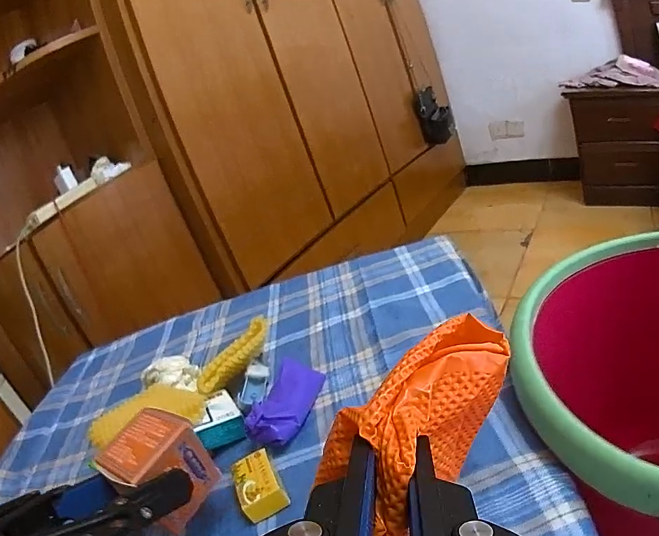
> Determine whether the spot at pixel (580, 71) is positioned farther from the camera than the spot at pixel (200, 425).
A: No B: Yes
B
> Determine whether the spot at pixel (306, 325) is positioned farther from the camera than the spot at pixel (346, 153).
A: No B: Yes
A
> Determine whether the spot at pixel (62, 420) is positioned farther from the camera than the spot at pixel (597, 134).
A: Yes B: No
B
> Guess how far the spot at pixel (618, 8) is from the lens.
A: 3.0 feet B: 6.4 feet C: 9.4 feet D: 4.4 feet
D
